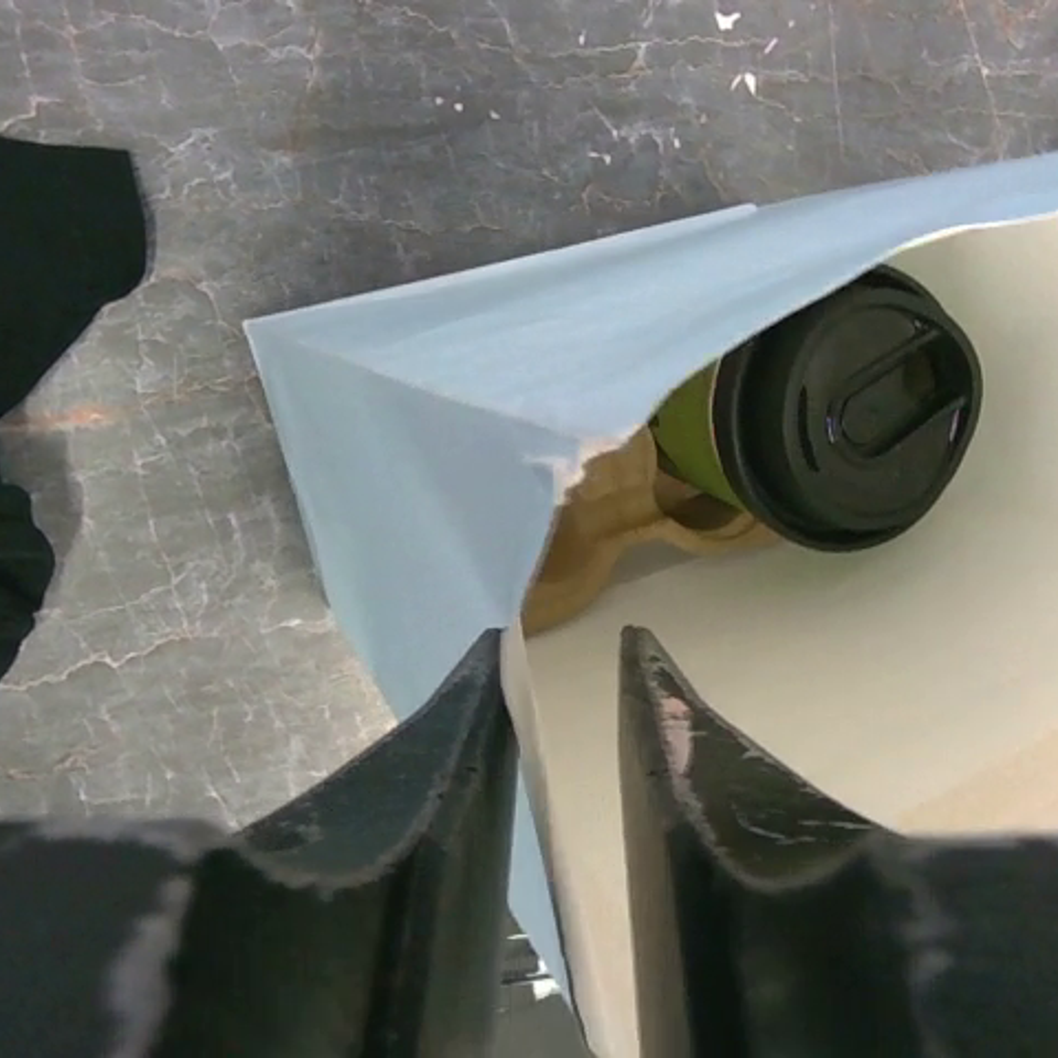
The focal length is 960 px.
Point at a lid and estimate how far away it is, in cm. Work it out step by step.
Location: (845, 402)
Endpoints: (741, 492), (968, 341)
Apparent size = √((968 - 741)² + (492 - 341)²) = 273 px
Actual size ≈ 8.1 cm
Distance from the camera = focal length · actual size / apparent size = 960 · 8.1 / 273 = 28.5 cm
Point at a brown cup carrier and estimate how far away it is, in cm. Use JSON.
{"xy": [629, 508], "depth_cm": 33.3}
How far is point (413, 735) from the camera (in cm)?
10.0
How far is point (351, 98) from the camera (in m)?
0.326
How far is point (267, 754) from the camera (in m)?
0.362
